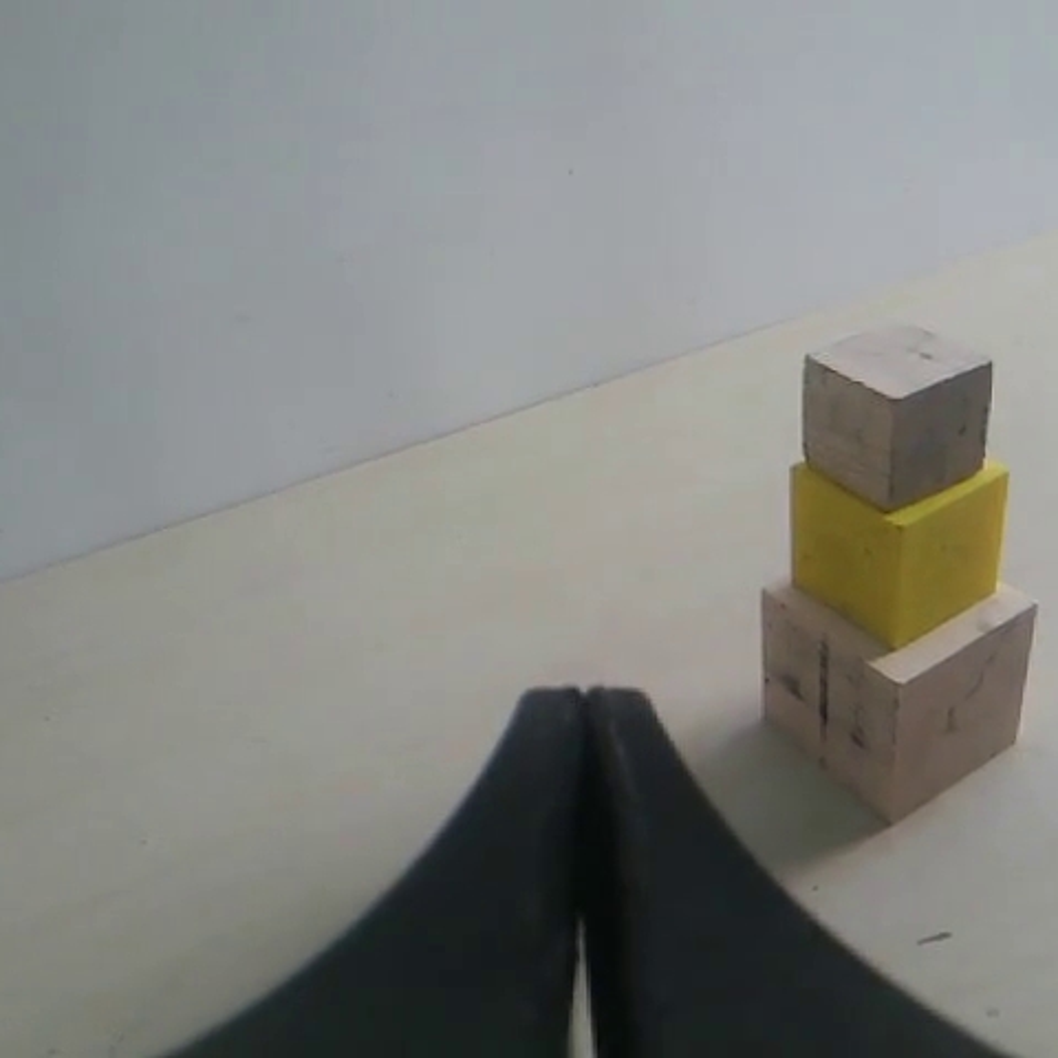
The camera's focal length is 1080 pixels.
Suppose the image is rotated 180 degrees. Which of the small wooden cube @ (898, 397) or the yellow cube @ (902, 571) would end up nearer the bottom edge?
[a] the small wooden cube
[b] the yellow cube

a

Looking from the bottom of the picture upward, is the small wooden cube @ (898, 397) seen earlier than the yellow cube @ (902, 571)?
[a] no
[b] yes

a

